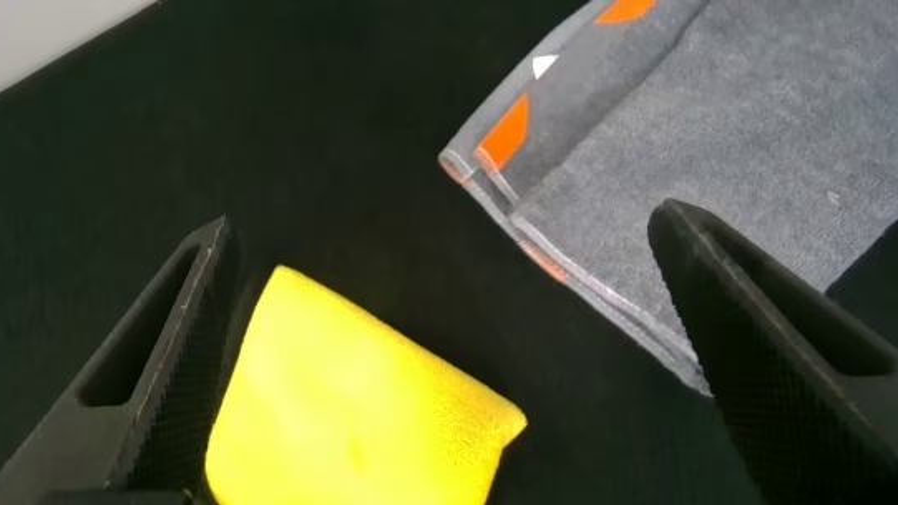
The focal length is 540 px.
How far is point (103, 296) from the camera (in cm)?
29.7
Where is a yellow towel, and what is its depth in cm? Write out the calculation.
Pixel: (364, 434)
Edge pixels: (231, 382), (483, 501)
Span in pixels = √((483 − 231)² + (501 − 382)²) = 279 px
True span ≈ 12.6 cm
Distance = focal length × true span ÷ span in pixels = 540 × 12.6 ÷ 279 = 24.4 cm
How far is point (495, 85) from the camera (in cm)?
32.6
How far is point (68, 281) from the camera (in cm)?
30.0
